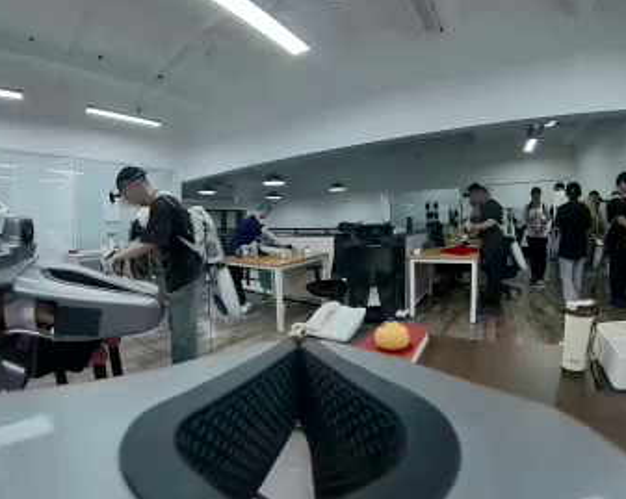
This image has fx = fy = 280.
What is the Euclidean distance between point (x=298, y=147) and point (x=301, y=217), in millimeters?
2477 mm
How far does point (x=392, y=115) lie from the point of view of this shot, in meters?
3.038 m
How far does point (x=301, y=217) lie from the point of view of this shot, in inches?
242.4 in
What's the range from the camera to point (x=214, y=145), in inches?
182.9 in
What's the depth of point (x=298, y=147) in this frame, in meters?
3.797 m
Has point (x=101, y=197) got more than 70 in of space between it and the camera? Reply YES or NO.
YES
